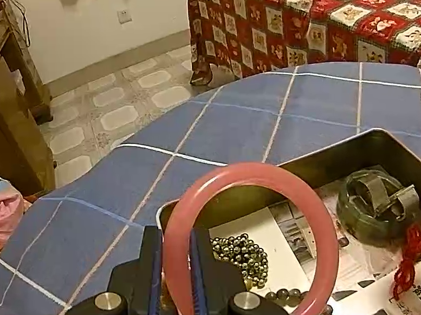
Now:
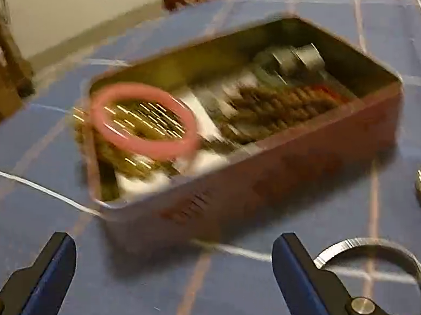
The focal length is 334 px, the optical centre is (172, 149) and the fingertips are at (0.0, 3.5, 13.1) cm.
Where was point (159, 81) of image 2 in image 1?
[234, 199]
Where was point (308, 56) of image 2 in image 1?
[405, 196]
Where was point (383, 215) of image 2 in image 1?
out of view
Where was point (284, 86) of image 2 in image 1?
[372, 222]
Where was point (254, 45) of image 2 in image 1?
[335, 157]
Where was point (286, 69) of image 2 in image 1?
[378, 203]
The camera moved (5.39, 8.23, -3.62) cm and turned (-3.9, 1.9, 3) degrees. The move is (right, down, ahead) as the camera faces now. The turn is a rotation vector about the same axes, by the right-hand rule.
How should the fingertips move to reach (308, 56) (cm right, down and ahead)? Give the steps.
In image 1: (405, 196)
Lens distortion: too large to triangulate
Depth: about 23.1 cm
Right of the camera: about 10.2 cm
Down from the camera: about -7.0 cm
Offset = (right, down, depth) - fingertips = (10.2, -7.0, 23.1) - (0.0, 3.5, 13.1) = (10.2, -10.5, 10.0) cm
If I closed now, would that point be between the fingertips? no
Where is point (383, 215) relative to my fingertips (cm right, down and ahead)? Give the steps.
In image 1: out of view, so can't triangulate
Depth: about 16.2 cm
Right of the camera: about 12.2 cm
Down from the camera: about 3.8 cm
Offset = (right, down, depth) - fingertips = (12.2, 3.8, 16.2) - (0.0, 3.5, 13.1) = (12.2, 0.3, 3.1) cm
If I closed now, would that point be between the fingertips? no
